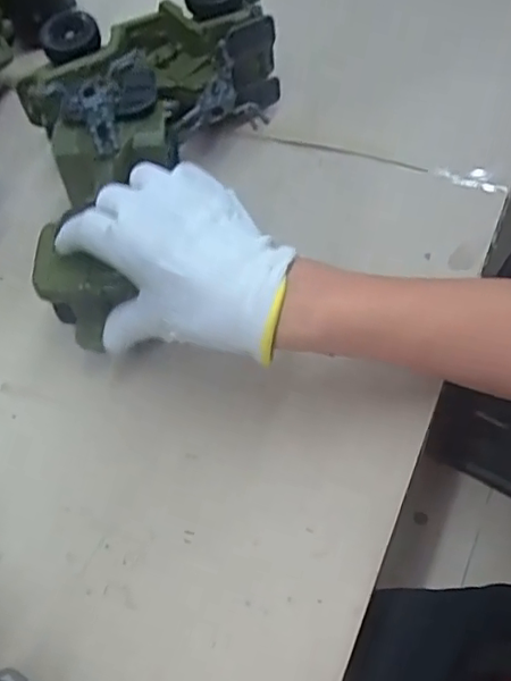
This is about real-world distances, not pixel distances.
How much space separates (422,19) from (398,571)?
77.4 cm

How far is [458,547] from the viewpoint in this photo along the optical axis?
1060 millimetres

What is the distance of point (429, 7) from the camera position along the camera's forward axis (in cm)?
81.1

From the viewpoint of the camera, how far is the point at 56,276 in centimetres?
42.2

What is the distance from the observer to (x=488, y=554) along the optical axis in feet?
3.44

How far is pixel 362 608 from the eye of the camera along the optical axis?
349 millimetres

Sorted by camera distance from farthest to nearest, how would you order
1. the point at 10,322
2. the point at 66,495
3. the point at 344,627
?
the point at 10,322 > the point at 66,495 > the point at 344,627

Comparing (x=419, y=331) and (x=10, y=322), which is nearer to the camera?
(x=419, y=331)

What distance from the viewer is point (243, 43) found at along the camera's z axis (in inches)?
21.49

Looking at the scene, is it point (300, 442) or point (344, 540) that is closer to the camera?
point (344, 540)

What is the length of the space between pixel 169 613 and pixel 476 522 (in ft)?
2.79

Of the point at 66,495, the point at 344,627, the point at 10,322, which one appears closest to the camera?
the point at 344,627

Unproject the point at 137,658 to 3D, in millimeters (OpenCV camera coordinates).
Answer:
(-68, 185, 339)

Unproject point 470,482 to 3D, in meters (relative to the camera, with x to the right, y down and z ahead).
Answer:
(0.372, 0.254, 1.088)

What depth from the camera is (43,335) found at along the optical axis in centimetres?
47.9

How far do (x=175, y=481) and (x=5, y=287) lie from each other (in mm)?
230

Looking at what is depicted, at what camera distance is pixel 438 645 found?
0.44 metres

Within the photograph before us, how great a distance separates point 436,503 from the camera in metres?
1.08

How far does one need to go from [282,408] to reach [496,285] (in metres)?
0.15

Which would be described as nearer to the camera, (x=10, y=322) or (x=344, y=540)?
(x=344, y=540)

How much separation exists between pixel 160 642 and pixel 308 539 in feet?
0.35

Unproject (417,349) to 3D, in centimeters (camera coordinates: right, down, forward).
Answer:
(9.2, 1.0, 37.8)

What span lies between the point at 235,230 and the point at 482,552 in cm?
88.5
